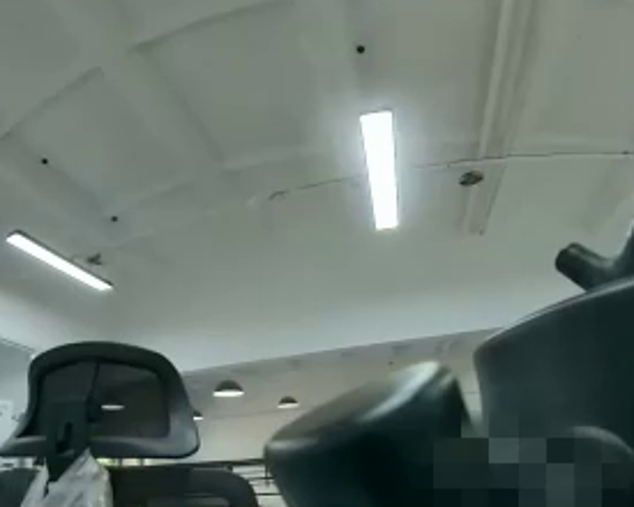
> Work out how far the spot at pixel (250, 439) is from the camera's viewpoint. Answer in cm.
approximately 562.0 centimetres
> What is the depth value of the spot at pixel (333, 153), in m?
approximately 3.702 metres
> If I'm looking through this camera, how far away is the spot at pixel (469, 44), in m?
approximately 2.588 metres
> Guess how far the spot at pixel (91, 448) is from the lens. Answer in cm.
approximately 43.2 centimetres
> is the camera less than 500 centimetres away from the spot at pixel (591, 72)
yep
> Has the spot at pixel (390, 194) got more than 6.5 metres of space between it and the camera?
nope
